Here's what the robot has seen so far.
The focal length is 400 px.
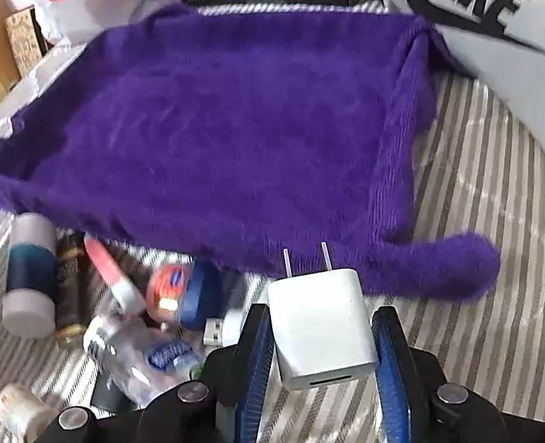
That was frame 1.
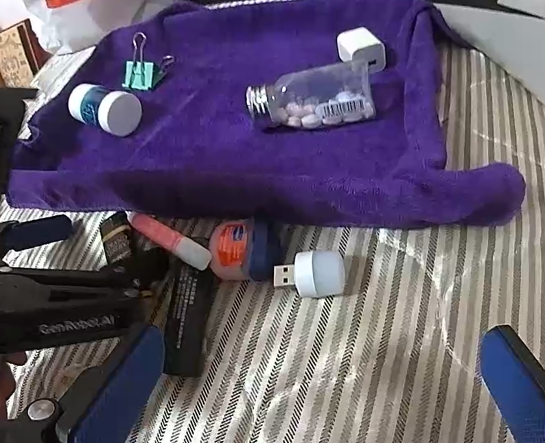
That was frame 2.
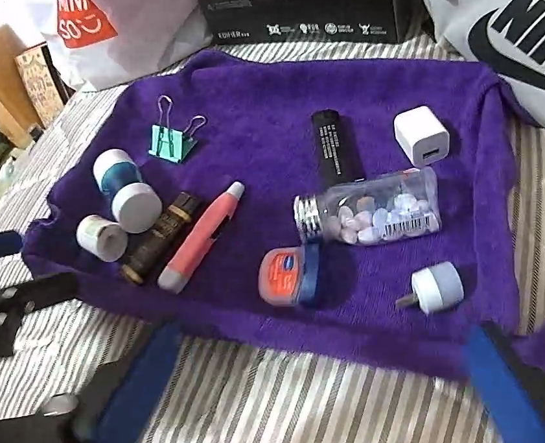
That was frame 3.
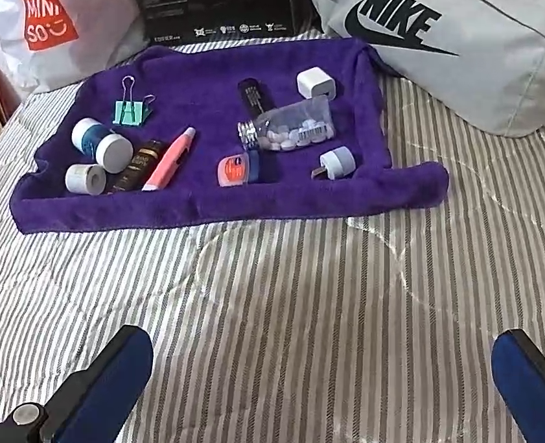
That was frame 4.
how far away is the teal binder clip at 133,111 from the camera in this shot 40.6cm
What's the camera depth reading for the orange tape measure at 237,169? 31.9cm
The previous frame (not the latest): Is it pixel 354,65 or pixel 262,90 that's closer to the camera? pixel 354,65
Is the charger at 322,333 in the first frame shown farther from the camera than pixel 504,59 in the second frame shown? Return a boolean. false
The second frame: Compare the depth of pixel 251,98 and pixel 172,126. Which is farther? pixel 172,126
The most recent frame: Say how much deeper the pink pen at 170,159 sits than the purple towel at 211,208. 5.2cm
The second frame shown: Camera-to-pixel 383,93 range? 26.6cm
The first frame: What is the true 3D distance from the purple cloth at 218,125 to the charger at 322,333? 20.6cm
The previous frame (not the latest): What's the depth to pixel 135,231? 28.9cm
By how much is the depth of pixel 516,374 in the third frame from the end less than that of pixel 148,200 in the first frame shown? 17.1cm
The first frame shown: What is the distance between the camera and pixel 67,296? 21.9cm
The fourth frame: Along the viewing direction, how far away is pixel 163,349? 26.4cm
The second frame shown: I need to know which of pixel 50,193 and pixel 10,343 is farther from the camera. pixel 50,193
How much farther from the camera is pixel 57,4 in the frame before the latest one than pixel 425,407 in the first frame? 27.9cm
